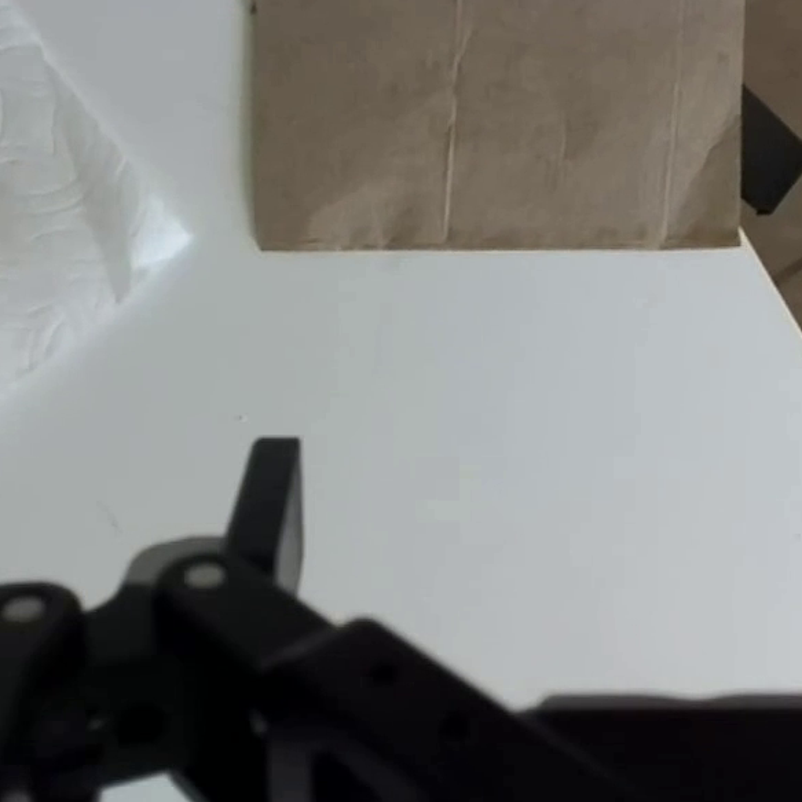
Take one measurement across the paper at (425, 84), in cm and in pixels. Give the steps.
Real size ≈ 16.3 cm
Edge pixels: (253, 84), (740, 84)
Apparent size = 740 − 253 = 487 px
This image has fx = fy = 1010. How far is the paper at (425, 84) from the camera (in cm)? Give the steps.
Depth = focal length × real size / apparent size = 1010 × 16.3 / 487 = 33.8 cm
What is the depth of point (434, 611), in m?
0.355
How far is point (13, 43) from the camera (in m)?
0.322
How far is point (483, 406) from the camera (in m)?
0.348
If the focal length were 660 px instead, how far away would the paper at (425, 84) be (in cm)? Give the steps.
Depth = focal length × real size / apparent size = 660 × 16.3 / 487 = 22.1 cm
